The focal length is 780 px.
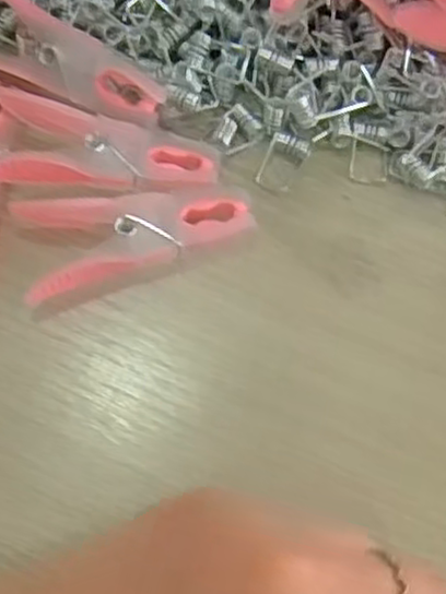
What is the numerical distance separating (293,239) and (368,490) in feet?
0.291

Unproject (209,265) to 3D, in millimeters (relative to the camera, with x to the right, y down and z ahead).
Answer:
(-5, -11, 268)

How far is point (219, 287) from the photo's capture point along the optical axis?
0.264 meters

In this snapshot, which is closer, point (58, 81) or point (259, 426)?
point (259, 426)

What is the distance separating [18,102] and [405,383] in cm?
16.6

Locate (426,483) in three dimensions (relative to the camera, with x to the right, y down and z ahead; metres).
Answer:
(0.063, 0.057, 0.240)

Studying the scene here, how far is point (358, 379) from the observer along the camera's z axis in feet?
0.830

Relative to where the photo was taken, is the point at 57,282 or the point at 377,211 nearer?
the point at 57,282

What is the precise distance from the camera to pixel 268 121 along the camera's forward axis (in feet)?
0.945

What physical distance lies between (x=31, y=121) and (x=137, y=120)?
0.125ft

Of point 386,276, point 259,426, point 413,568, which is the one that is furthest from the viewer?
point 386,276

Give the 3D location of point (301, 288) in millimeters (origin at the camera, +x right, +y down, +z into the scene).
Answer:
(26, -3, 264)

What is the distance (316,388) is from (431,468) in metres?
0.043

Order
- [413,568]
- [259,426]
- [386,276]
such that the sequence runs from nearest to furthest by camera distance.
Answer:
[413,568], [259,426], [386,276]

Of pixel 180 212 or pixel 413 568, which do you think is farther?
pixel 180 212

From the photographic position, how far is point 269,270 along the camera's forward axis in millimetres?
267

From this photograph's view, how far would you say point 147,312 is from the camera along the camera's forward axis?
26.2cm

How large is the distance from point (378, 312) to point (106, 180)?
0.102 metres

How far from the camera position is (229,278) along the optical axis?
266 millimetres

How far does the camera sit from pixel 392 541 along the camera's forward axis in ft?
0.759

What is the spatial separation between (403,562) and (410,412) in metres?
0.072

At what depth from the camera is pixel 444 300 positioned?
0.265 metres

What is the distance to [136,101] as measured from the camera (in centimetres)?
27.5
